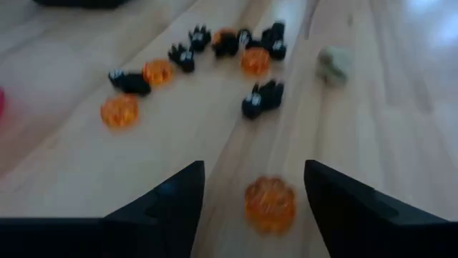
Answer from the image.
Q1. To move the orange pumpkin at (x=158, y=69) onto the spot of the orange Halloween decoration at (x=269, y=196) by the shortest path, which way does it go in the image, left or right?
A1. right

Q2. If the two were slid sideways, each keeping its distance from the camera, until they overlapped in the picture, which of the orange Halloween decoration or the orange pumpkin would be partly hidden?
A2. the orange pumpkin

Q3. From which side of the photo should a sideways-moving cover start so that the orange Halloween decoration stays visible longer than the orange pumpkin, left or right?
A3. left

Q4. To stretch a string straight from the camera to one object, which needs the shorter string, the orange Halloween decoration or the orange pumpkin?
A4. the orange Halloween decoration

